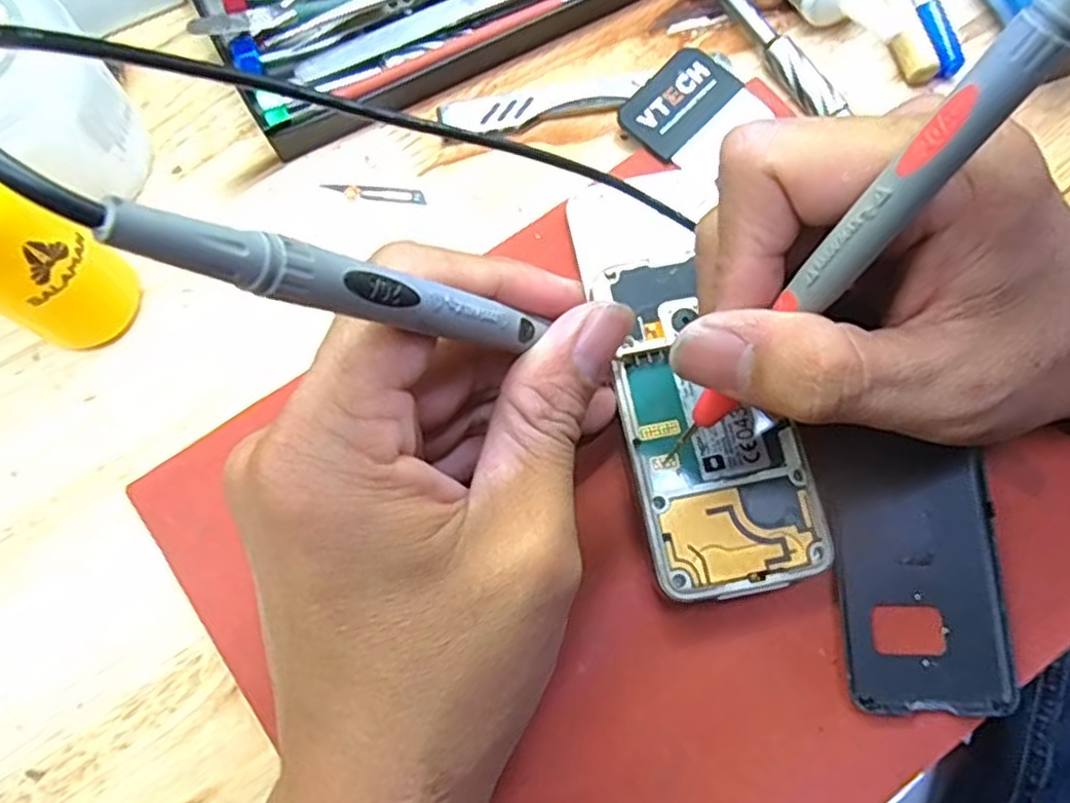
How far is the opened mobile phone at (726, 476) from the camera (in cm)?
20.7
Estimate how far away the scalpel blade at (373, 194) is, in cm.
25.0
